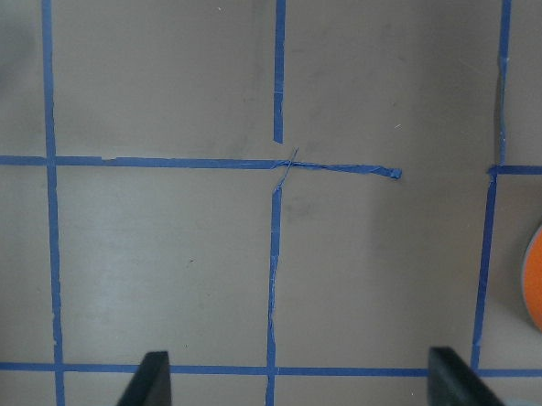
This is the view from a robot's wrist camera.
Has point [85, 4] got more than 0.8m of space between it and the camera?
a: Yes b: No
b
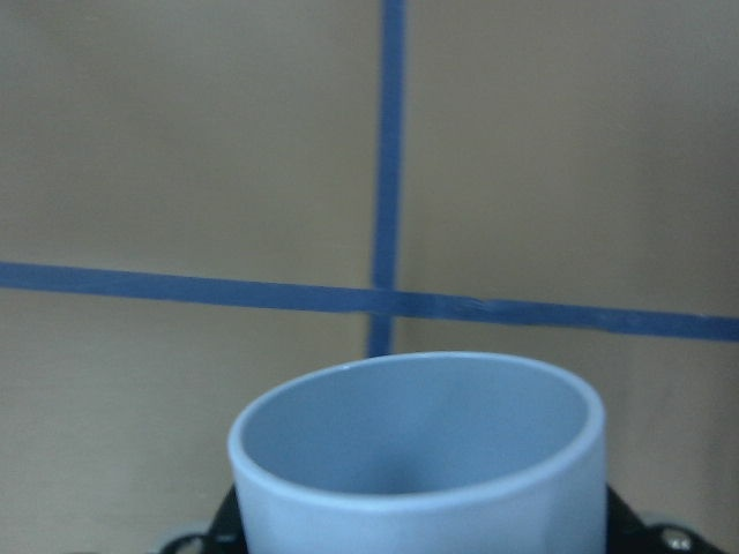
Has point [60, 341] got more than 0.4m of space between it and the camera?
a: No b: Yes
a
